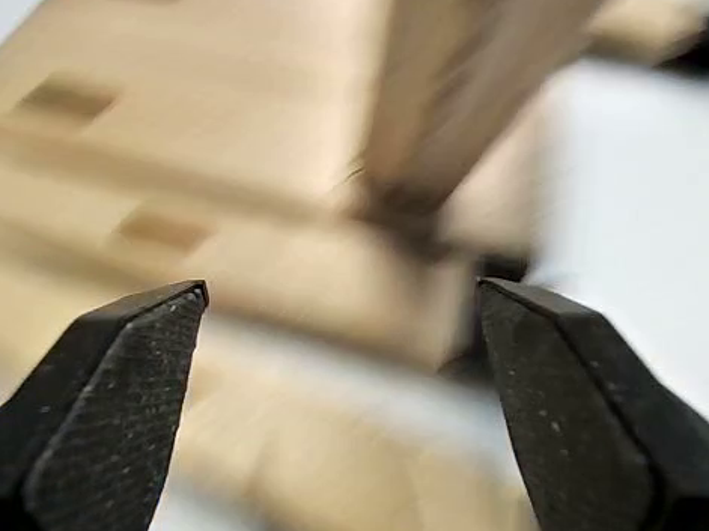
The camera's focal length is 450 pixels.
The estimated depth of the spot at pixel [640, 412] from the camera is 58 millimeters.
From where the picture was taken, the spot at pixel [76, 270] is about 149 millimeters away.
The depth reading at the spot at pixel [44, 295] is 146 millimeters.
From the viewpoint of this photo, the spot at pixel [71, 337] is 64 millimeters away.
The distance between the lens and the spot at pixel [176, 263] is 146 millimeters.
